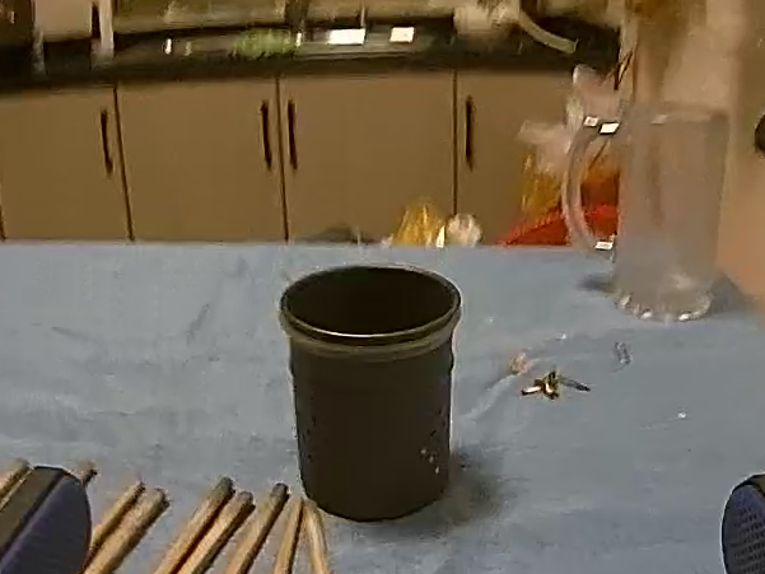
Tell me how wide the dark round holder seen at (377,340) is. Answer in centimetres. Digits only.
6.9
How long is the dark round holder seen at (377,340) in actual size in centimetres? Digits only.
12.5
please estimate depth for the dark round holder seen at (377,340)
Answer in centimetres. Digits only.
31.8
